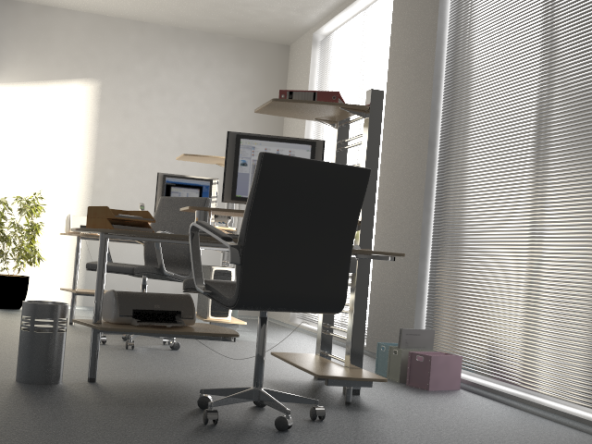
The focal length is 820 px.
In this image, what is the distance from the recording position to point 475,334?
4.78 meters

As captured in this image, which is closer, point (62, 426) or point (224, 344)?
point (62, 426)

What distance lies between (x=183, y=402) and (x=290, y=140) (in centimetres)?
152

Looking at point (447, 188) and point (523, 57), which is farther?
point (447, 188)

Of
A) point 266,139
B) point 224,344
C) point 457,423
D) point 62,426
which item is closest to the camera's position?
point 62,426

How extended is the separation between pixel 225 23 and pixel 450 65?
3.52 metres

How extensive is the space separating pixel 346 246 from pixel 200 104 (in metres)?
5.68

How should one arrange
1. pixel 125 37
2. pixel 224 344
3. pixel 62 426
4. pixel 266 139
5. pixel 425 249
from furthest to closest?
pixel 125 37 → pixel 224 344 → pixel 425 249 → pixel 266 139 → pixel 62 426

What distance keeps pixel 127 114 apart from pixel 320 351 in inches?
184

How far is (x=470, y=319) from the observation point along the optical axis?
4857 mm

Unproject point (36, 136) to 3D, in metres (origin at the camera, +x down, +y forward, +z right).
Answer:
(-0.85, 8.18, -2.57)

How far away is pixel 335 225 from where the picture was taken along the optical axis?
3.24 metres

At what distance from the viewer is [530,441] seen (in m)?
3.31

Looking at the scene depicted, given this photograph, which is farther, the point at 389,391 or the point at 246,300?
the point at 389,391

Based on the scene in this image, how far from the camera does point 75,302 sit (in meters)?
6.58

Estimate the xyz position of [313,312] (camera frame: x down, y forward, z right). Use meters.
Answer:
(0.36, 3.27, 0.07)

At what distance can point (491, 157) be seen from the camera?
4.80 metres

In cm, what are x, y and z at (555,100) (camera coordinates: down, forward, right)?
(-63, 425, 134)

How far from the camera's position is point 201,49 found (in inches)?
342

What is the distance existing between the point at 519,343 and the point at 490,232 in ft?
2.32

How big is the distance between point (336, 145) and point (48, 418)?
2294mm

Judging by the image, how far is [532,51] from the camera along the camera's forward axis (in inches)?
177

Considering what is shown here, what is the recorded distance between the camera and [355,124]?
706 cm
